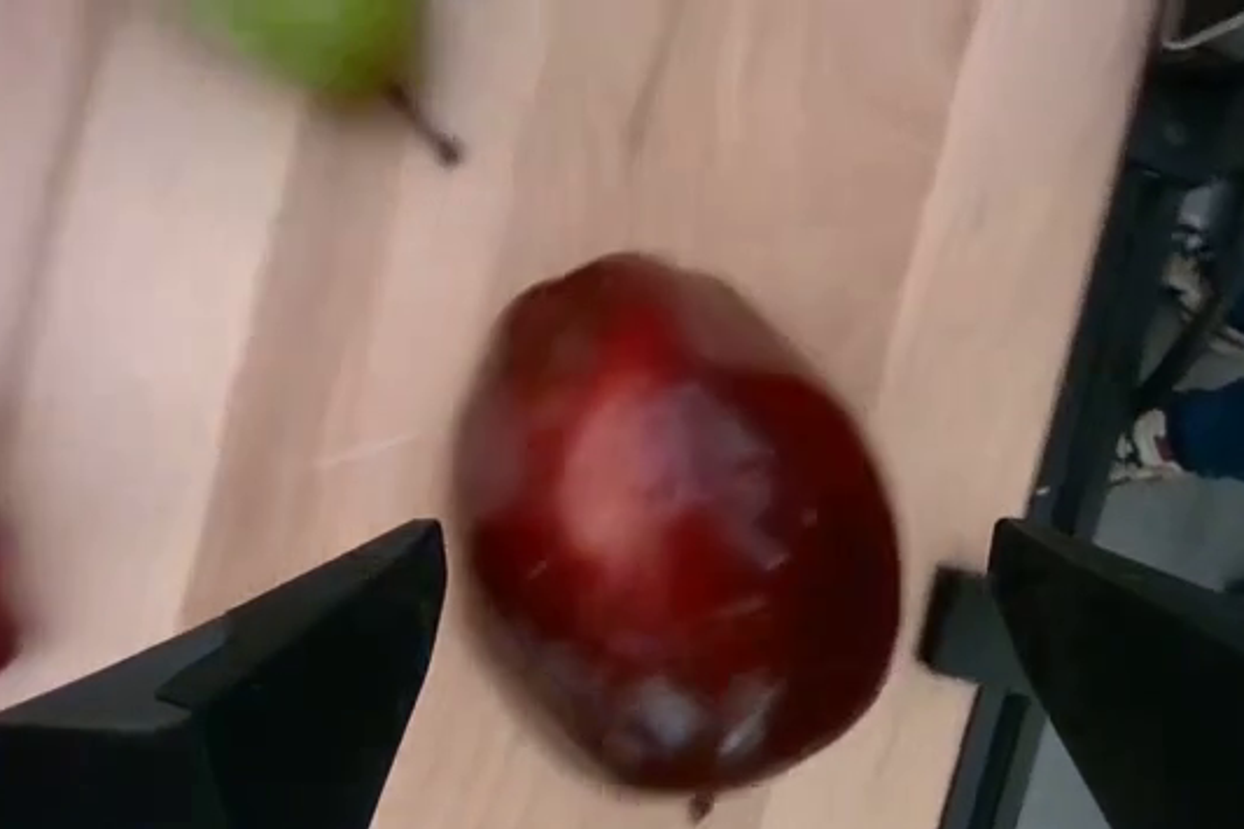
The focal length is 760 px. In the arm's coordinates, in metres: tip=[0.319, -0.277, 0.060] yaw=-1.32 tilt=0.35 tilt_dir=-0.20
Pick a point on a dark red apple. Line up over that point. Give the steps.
Dark red apple: pixel (673, 505)
Spot straight below the gripper: (715, 559)
Error right in the picture ≈ -0.006 m
Error up in the picture ≈ 0.008 m
Picture right, in the arm's axes = (cos(yaw), sin(yaw)) = (cos(-1.32), sin(-1.32)) = (0.248, -0.969)
Picture up, in the arm's axes = (-sin(yaw), cos(yaw)) = (0.969, 0.248)
Move = error right * picture right + error up * picture up = -0.006 * (0.248, -0.969) + 0.008 * (0.969, 0.248) = (0.006, 0.008) m
New position = tip + move = (0.319, -0.277) + (0.006, 0.008) = (0.325, -0.269) m
Distance to move = sqrt(0.006^2 + 0.008^2) = 0.010 m
Lined up to begin with (within 0.02 m)? 0.010 < 0.02, so yes
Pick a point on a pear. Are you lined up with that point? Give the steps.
Pear: pixel (341, 45)
Spot straight below the gripper: (715, 559)
Error right in the picture ≈ -0.060 m
Error up in the picture ≈ 0.089 m
Picture right, in the arm's axes = (cos(yaw), sin(yaw)) = (cos(-1.32), sin(-1.32)) = (0.248, -0.969)
Picture up, in the arm's axes = (-sin(yaw), cos(yaw)) = (0.969, 0.248)
Move = error right * picture right + error up * picture up = -0.060 * (0.248, -0.969) + 0.089 * (0.969, 0.248) = (0.071, 0.080) m
New position = tip + move = (0.319, -0.277) + (0.071, 0.080) = (0.390, -0.197) m
Distance to move = sqrt(0.071^2 + 0.080^2) = 0.107 m
Lined up (within 0.02 m)? 0.107 >= 0.02, so no
